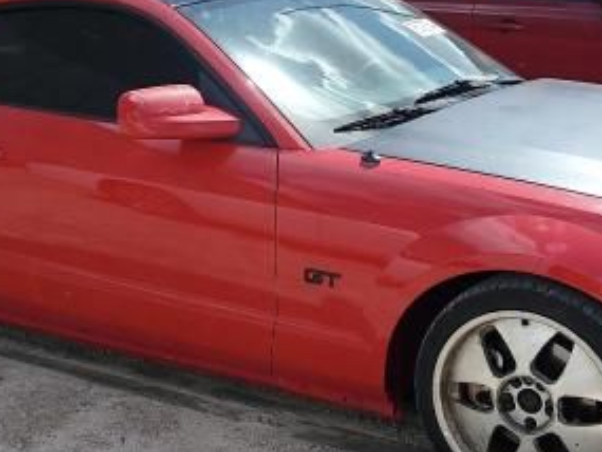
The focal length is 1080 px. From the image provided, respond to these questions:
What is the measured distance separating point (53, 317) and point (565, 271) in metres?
1.96

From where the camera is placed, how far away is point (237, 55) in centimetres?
345

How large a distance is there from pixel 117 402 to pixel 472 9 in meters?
3.79

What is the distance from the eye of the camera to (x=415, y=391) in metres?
3.18

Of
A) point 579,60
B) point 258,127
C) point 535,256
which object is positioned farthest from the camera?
point 579,60

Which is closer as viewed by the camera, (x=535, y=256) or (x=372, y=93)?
(x=535, y=256)

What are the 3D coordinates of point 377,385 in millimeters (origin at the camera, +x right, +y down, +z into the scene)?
(225, 470, 3175)

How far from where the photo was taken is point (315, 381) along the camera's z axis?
332 cm

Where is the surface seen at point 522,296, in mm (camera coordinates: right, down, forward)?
(583, 186, 2821)

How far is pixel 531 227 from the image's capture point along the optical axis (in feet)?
9.22

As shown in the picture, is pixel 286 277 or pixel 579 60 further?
pixel 579 60

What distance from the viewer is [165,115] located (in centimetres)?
321

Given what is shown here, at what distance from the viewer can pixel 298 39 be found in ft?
12.1

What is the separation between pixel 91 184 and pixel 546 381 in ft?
5.31

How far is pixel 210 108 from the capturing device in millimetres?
3321

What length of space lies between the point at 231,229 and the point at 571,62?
3656 mm

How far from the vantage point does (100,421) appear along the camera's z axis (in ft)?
12.2

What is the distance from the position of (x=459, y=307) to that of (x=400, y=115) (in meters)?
0.81

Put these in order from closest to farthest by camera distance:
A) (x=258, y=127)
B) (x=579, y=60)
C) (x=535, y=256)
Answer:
(x=535, y=256) → (x=258, y=127) → (x=579, y=60)

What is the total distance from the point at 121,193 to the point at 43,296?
1.96ft

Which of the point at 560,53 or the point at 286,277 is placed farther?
the point at 560,53

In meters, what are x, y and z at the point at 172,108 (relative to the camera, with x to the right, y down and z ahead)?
(-0.38, -0.35, 3.21)

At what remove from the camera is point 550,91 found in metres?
3.89
